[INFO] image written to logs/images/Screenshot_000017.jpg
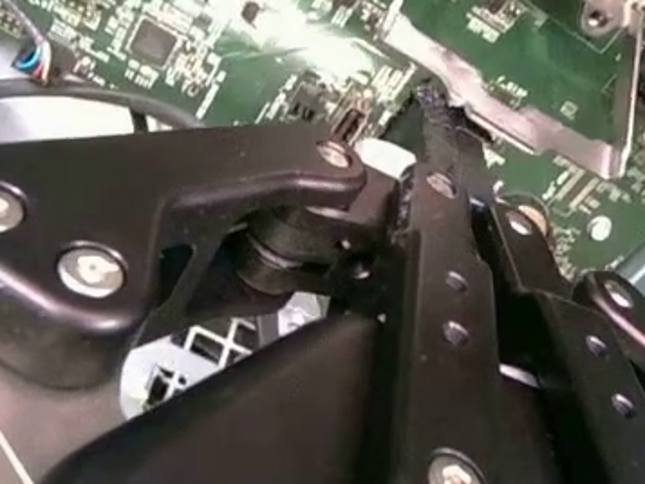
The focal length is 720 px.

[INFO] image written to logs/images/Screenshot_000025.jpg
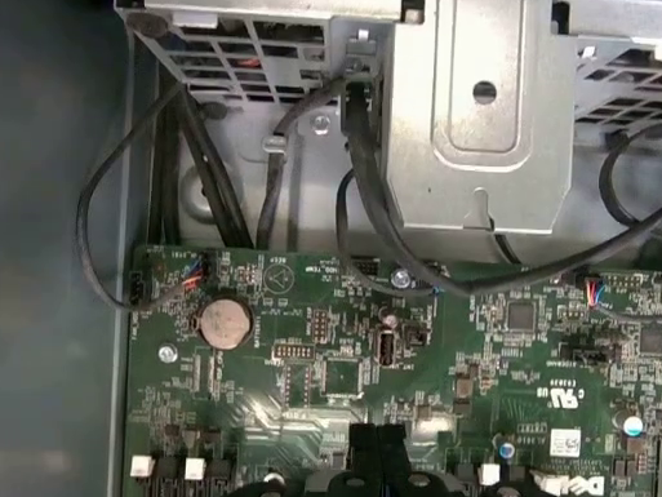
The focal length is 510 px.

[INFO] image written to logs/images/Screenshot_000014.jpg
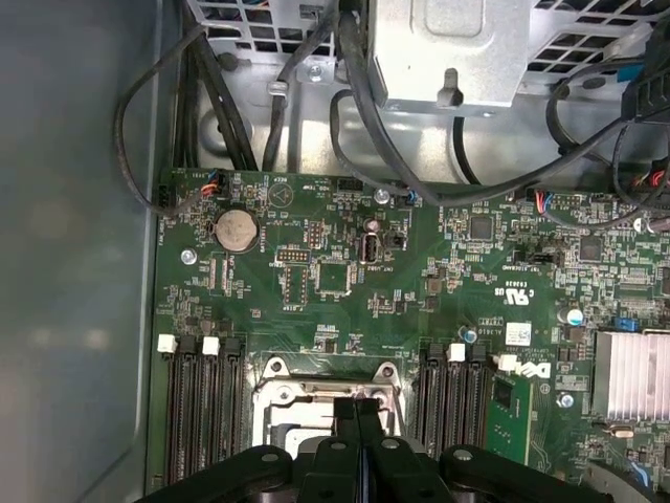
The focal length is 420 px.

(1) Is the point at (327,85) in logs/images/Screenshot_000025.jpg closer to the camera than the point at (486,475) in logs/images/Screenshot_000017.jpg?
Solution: No.
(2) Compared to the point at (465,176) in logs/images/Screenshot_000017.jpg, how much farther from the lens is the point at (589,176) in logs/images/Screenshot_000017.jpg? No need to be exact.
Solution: 8 centimeters.
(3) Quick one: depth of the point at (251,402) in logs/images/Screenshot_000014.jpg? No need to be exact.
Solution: 21 centimeters.
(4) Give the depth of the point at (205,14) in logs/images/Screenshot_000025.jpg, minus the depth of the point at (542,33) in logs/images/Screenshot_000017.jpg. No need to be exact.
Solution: -5 centimeters.
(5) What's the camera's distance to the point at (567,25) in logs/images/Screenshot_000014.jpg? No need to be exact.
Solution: 17 centimeters.
